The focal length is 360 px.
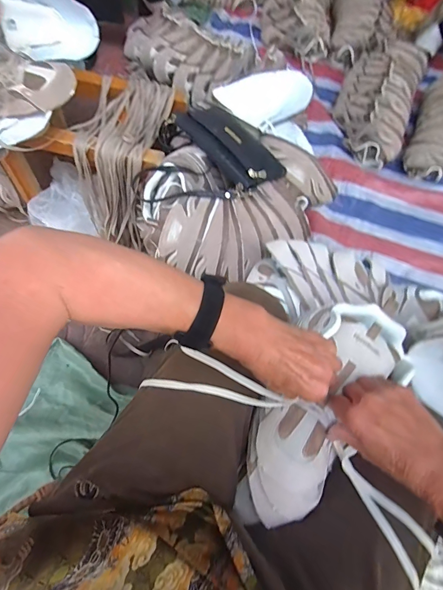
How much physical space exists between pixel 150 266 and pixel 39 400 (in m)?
0.661

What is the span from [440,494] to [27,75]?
0.863 meters

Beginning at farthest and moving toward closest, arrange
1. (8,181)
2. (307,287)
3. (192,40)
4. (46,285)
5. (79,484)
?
(192,40)
(8,181)
(307,287)
(79,484)
(46,285)

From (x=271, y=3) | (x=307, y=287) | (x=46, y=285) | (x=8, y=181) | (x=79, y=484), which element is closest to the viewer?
(x=46, y=285)

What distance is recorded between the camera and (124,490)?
38.8 centimetres

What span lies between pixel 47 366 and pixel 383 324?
73.9 cm

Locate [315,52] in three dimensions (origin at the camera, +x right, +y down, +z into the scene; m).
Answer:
(0.355, -0.923, 1.375)

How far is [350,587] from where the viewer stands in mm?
371

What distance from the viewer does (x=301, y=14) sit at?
4.513 feet

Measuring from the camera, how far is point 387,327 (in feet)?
1.478

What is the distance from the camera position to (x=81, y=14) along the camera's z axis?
2.490 ft

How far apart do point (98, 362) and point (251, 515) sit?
53.4 centimetres

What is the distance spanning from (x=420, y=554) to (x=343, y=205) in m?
0.862

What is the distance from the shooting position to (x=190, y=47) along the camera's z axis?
109.4 cm

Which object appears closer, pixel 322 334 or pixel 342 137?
pixel 322 334

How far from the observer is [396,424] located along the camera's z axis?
1.112 feet

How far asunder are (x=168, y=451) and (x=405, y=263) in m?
0.889

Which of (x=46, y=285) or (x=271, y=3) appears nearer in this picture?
(x=46, y=285)

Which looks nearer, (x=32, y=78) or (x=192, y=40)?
(x=32, y=78)

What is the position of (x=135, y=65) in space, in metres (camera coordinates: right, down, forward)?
(-0.290, -0.776, 1.197)

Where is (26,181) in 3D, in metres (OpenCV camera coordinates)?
(-0.481, -0.280, 0.866)

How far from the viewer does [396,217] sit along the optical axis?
1074 mm

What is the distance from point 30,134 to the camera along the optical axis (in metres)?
0.676
